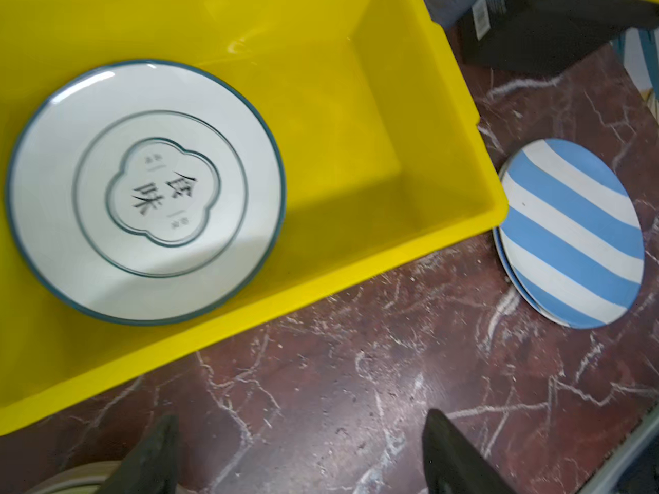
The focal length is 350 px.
Q: Which is further into the scene, the spot at (533, 160) or the spot at (349, 312)?
A: the spot at (533, 160)
Q: Depth check: which is nearer the camera, the spot at (42, 459) or the spot at (609, 229)?
A: the spot at (42, 459)
Q: What's the camera depth reading for the spot at (519, 396)?
A: 0.378 m
Q: Could you tell me how far apart the spot at (609, 229) and the spot at (519, 396) really are?
A: 0.226 m
Q: Give the depth of the spot at (448, 33) relative to the camera.
A: 0.430 m
Q: Distance of the spot at (349, 312) relative to the spot at (448, 33)?
A: 0.345 m
Q: Need depth of the spot at (219, 46) from the camera.
A: 0.309 m
